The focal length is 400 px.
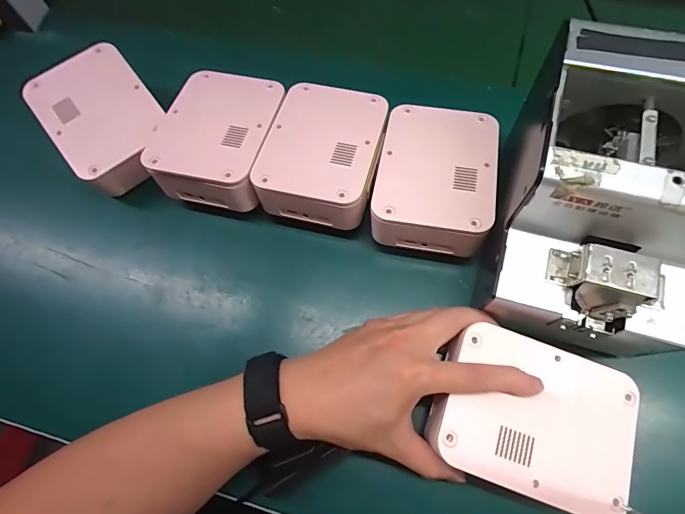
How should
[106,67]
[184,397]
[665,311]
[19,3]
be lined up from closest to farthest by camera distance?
1. [665,311]
2. [184,397]
3. [106,67]
4. [19,3]

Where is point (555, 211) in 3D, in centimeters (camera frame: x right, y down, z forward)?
(15.7, -3.4, 28.5)

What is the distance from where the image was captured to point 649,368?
0.31m

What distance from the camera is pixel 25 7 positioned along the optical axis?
48.0 centimetres

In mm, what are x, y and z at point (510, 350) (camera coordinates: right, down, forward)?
(120, 66, 277)

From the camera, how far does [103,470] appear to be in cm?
26.9

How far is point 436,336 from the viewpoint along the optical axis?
0.28 meters

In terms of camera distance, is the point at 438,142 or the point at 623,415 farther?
the point at 438,142

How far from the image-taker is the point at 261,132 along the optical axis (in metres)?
0.36

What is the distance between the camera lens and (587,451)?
256mm

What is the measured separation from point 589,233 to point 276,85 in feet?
0.99

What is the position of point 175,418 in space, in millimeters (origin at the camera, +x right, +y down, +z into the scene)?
(-116, 113, 282)

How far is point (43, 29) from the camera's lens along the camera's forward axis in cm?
49.7

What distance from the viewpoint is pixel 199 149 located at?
14.68 inches

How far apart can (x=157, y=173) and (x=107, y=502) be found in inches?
9.85

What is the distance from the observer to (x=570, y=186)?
22.0cm

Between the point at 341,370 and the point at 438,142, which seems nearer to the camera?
the point at 341,370

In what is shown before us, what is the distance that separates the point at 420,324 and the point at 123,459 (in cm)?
21.9

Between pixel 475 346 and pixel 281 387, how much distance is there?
0.14m

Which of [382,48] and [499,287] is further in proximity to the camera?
[382,48]

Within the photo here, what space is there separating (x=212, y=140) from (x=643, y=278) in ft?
1.16

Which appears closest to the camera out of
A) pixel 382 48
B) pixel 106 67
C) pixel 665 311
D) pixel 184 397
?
pixel 665 311

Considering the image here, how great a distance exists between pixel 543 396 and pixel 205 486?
9.52 inches
